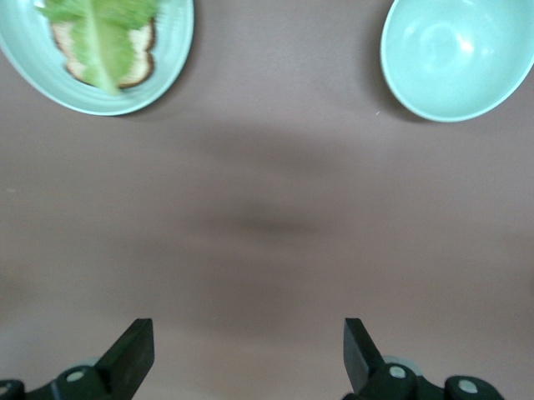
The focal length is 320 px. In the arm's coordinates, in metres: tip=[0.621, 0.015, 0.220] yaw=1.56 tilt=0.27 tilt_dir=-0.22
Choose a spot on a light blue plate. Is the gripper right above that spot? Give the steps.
Light blue plate: at (27, 43)
Spot straight below the gripper: (270, 189)
Error right in the image ≈ -0.246 m
Error up in the image ≈ 0.161 m
Image right, in the arm's axes = (cos(yaw), sin(yaw)) = (cos(1.56), sin(1.56)) = (0.011, 1.000)
Image up, in the arm's axes = (-sin(yaw), cos(yaw)) = (-1.000, 0.011)
Move = error right × image right + error up × image up = -0.246 × (0.011, 1.000) + 0.161 × (-1.000, 0.011) = (-0.164, -0.244) m
Goal = tip + move = (0.621, 0.015) + (-0.164, -0.244) = (0.457, -0.229) m
Length of the move = √((-0.164)² + (-0.244)²) = 0.294 m
Lined up (within 0.02 m)? 0.294 ≥ 0.02, so no
